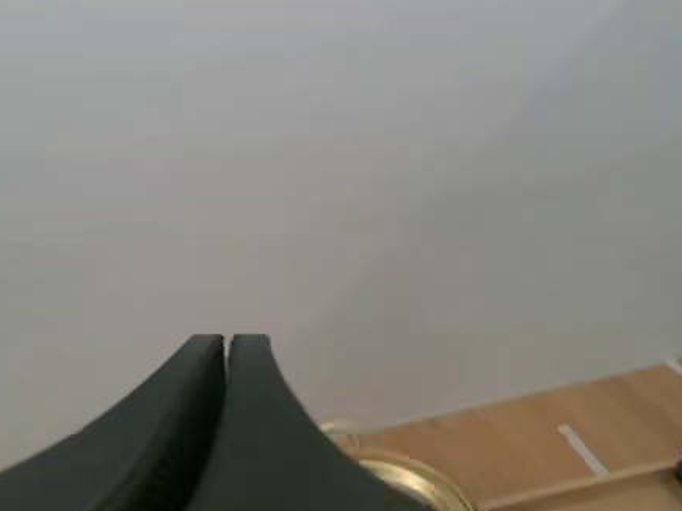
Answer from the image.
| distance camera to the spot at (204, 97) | 46.3 cm |
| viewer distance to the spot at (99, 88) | 43.2 cm |
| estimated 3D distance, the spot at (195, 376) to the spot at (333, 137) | 43.4 cm |
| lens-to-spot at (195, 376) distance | 10.1 cm |
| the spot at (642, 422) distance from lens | 58.5 cm |
